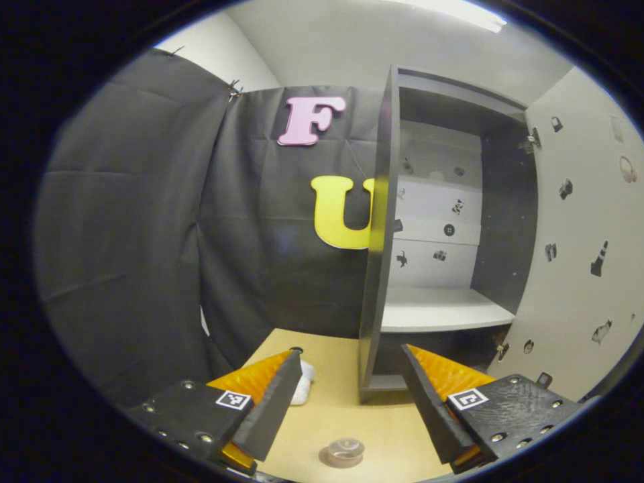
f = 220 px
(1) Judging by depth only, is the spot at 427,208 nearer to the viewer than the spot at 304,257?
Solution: Yep
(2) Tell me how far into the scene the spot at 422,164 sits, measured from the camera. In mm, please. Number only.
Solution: 591
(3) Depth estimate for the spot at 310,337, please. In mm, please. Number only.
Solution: 862
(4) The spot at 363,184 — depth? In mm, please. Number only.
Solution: 806
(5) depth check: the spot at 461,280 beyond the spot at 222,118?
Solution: Nope
